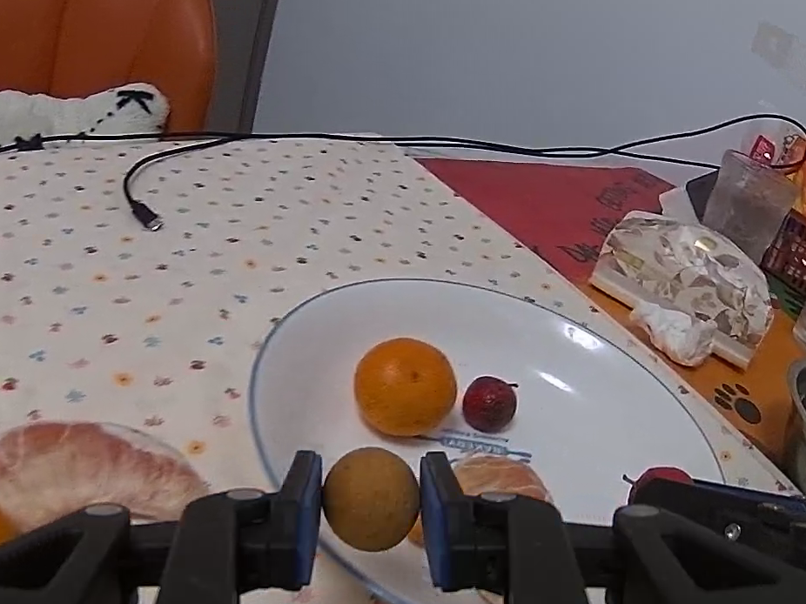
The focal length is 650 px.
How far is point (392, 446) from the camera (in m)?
0.27
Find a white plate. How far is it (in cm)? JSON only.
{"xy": [564, 334], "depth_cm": 33.0}
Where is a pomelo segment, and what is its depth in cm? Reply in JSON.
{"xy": [85, 473], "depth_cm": 20.7}
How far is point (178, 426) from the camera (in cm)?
25.9
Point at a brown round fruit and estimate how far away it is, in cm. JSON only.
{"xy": [370, 499], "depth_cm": 13.5}
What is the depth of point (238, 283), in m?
0.36
